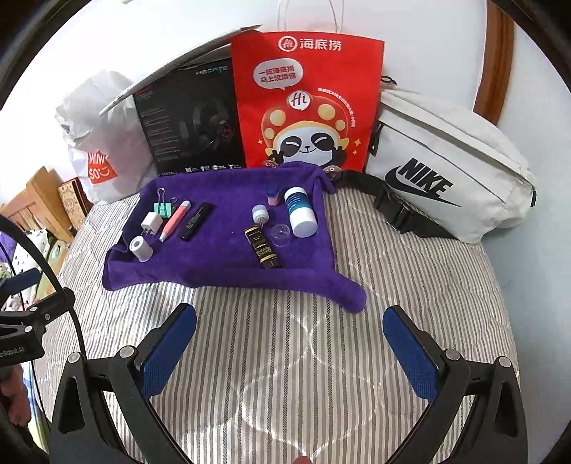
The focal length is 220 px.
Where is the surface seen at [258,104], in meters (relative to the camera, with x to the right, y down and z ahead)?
(-0.050, -0.221, 0.300)

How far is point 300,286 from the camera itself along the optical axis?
0.848 feet

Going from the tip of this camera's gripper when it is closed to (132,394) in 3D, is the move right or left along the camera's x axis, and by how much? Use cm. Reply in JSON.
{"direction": "left", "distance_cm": 5.0}

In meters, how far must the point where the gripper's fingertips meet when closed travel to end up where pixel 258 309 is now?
0.14

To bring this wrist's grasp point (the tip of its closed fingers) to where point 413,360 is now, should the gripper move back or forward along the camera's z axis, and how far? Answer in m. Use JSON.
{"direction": "back", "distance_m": 0.058}

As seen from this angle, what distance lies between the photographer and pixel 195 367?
0.687 feet

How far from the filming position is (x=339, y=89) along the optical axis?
274 mm

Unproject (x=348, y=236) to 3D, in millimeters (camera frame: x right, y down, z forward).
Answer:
(87, -8, 324)

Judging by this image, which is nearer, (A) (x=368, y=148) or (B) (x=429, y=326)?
(B) (x=429, y=326)

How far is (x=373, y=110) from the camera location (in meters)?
0.29

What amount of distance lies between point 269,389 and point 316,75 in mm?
419

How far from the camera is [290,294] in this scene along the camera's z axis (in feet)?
0.87

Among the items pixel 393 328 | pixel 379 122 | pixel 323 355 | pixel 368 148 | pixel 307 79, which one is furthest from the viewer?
pixel 368 148

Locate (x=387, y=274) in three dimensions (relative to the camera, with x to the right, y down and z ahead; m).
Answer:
(0.134, 0.044, 0.281)

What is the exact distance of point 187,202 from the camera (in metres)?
0.36

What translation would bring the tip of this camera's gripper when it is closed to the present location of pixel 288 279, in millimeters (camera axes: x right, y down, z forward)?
(-3, 6, 120)

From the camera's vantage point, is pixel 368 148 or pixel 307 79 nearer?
pixel 307 79

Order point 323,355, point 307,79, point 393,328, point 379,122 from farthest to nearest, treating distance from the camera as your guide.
point 379,122, point 307,79, point 323,355, point 393,328

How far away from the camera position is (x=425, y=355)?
64 mm

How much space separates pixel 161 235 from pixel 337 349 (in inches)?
12.16

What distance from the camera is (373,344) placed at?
0.732 ft

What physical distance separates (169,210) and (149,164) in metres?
0.17

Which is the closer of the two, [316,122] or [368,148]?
[316,122]

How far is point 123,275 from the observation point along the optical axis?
0.26 m

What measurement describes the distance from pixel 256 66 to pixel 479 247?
19.55 inches

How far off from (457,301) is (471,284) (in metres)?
0.05

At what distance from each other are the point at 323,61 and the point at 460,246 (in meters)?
0.38
